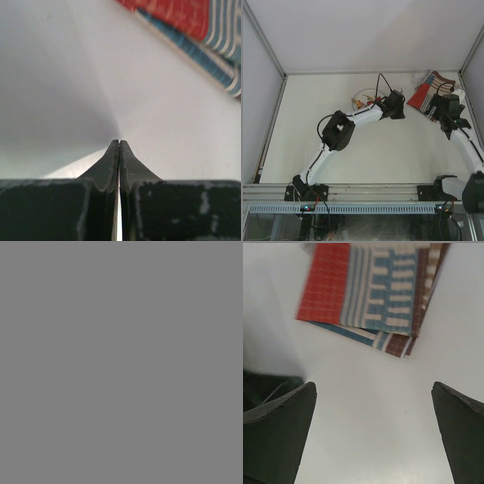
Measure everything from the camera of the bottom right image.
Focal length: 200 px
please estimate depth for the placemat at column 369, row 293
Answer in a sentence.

Seen from the camera, the placemat at column 369, row 293 lies at a depth of 29.5 centimeters.

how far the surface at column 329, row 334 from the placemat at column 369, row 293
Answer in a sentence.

Measured in 3D, the distance from the surface at column 329, row 334 to the placemat at column 369, row 293 is 8.9 centimeters.

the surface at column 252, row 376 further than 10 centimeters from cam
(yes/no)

yes

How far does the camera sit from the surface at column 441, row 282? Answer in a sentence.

The camera sees the surface at column 441, row 282 at a depth of 27.7 centimeters.

